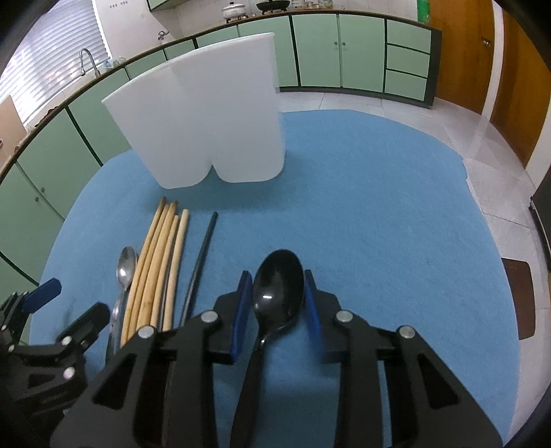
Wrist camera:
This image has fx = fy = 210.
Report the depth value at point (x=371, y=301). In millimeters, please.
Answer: Looking through the camera, point (x=371, y=301) is about 112 millimeters away.
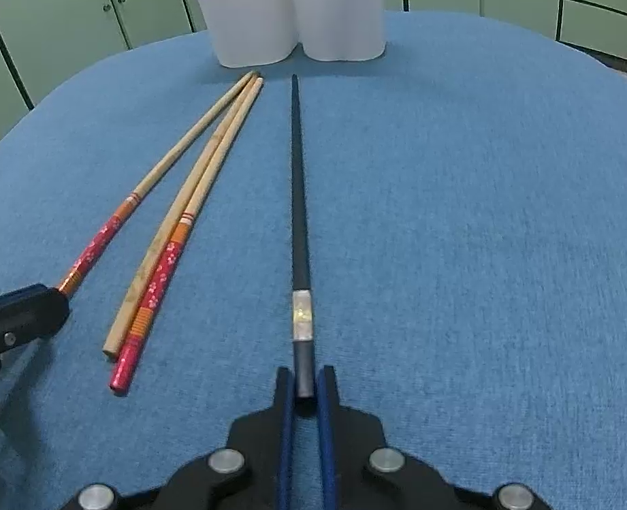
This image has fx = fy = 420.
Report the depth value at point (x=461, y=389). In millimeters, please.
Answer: Looking through the camera, point (x=461, y=389) is about 118 millimeters away.
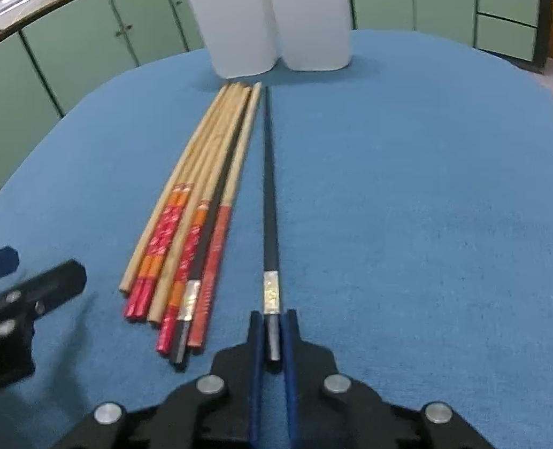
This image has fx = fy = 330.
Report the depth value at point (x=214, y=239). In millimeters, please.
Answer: Looking through the camera, point (x=214, y=239) is about 163 millimeters away.
